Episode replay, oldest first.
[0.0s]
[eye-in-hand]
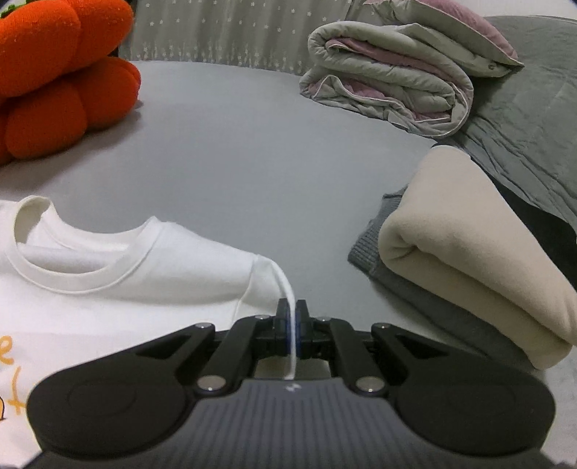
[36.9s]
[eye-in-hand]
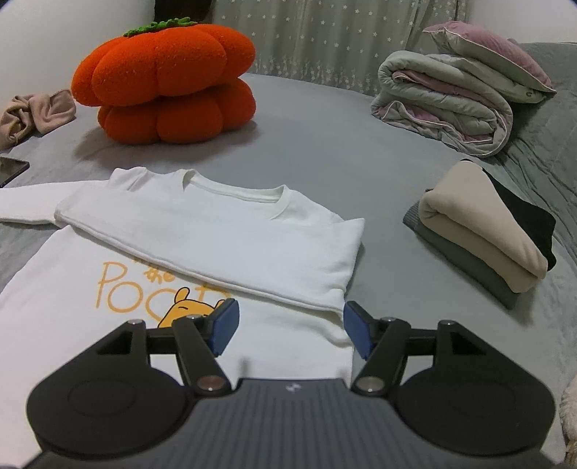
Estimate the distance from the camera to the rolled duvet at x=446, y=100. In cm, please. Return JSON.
{"result_cm": 67.6}
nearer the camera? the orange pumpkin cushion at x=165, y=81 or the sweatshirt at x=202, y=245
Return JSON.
{"result": "sweatshirt"}
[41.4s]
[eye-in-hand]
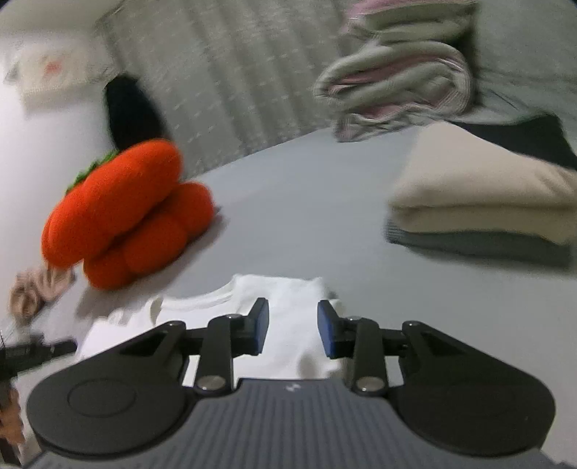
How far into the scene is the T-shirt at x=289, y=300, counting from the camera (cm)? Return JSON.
{"result_cm": 22.7}
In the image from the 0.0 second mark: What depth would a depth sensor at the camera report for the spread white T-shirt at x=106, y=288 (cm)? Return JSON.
{"result_cm": 12.8}
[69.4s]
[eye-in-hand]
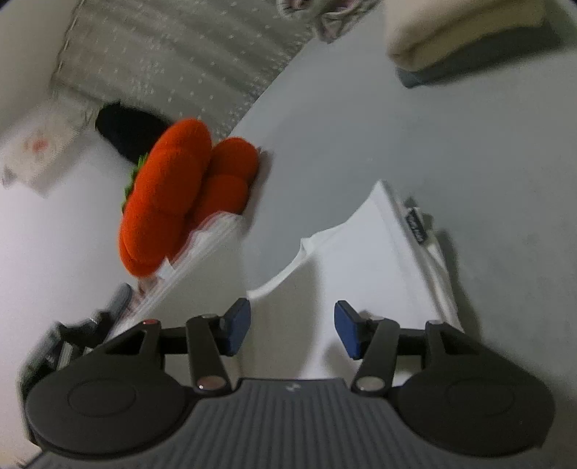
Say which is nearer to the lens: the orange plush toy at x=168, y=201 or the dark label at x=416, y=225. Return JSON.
{"result": "dark label"}
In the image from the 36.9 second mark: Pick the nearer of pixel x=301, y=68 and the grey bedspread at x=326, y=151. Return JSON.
{"result": "grey bedspread at x=326, y=151"}
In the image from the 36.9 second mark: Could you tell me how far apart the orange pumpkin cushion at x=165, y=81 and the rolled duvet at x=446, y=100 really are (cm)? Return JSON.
{"result_cm": 78.2}
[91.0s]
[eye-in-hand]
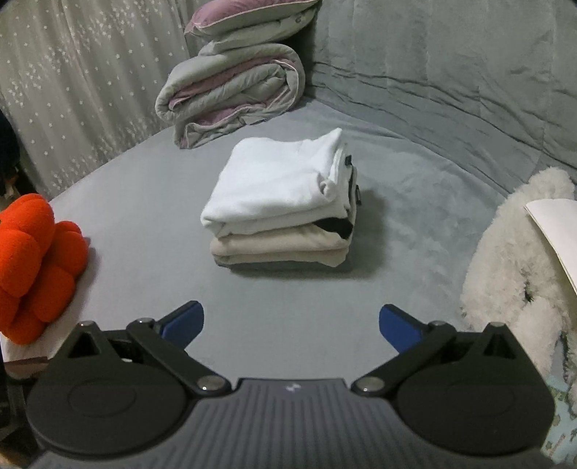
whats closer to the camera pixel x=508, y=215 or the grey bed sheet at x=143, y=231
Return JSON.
{"result": "pixel x=508, y=215"}
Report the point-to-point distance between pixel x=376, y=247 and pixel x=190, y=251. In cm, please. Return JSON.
{"result_cm": 27.5}
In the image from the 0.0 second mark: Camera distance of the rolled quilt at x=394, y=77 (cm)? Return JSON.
{"result_cm": 59.2}
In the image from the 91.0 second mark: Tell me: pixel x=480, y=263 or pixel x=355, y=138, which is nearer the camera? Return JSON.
{"result": "pixel x=480, y=263"}
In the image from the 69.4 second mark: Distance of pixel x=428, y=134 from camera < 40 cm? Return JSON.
{"result": true}
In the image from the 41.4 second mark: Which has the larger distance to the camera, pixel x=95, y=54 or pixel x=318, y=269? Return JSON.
{"result": "pixel x=95, y=54"}
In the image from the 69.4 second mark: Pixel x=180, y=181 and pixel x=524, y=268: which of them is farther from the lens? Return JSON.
{"result": "pixel x=180, y=181"}
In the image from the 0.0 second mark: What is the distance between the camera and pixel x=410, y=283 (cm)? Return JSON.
{"result_cm": 18.7}
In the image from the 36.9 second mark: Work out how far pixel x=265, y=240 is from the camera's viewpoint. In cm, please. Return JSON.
{"result_cm": 28.0}
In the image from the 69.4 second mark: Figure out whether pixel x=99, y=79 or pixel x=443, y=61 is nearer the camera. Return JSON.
{"result": "pixel x=443, y=61"}
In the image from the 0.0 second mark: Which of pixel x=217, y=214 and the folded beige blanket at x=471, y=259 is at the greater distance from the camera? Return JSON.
{"result": "pixel x=217, y=214"}
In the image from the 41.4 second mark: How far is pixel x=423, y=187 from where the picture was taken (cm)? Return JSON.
{"result_cm": 20.2}
